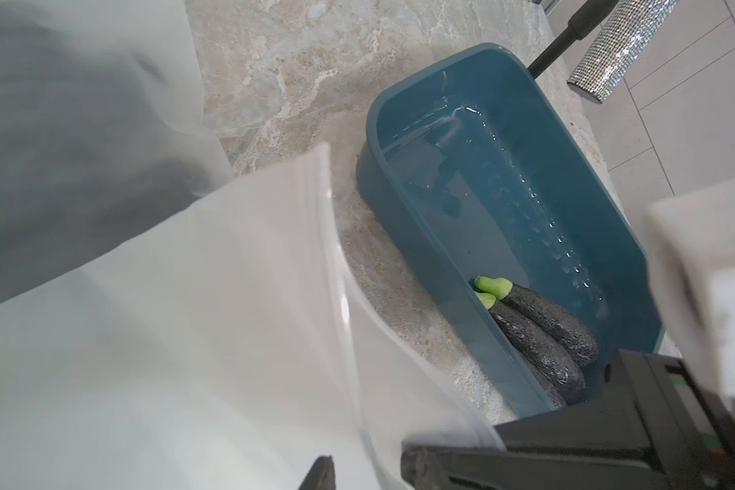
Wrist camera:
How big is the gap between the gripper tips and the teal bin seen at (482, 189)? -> 34.4 centimetres
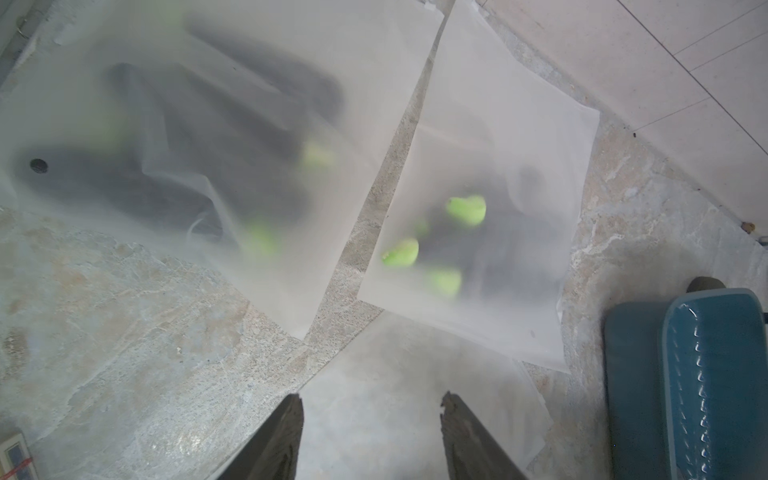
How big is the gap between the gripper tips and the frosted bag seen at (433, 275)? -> 19.4 centimetres
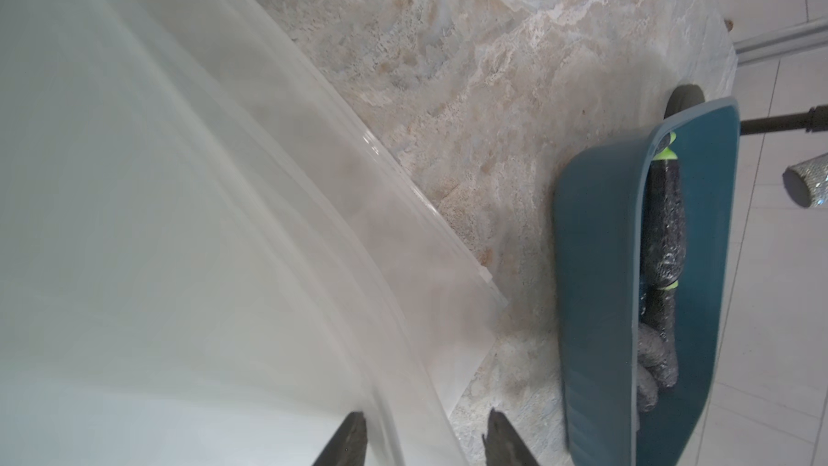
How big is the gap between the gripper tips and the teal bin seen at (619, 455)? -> 25.1 centimetres
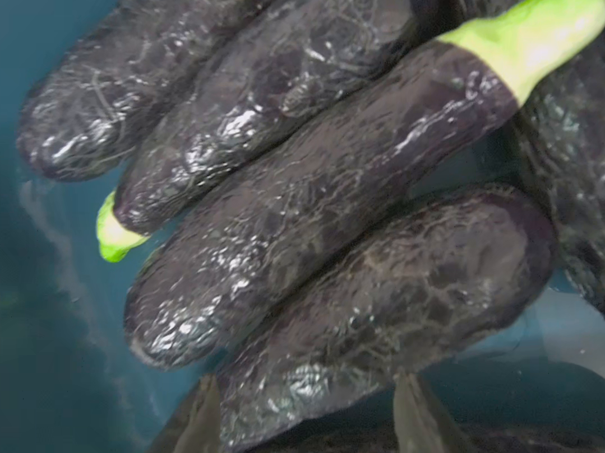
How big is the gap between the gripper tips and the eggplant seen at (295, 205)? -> 4.4 centimetres
